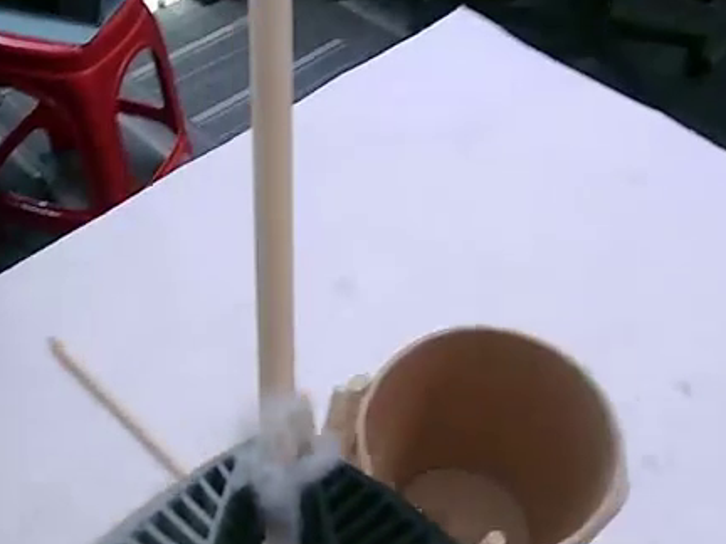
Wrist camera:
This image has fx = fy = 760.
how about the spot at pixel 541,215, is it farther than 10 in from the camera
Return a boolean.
True

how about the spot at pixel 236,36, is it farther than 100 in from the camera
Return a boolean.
False

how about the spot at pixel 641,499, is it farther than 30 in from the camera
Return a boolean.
False

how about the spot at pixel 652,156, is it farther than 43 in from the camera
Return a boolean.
False

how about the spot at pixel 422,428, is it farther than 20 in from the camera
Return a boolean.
False

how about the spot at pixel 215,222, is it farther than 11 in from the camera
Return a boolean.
True

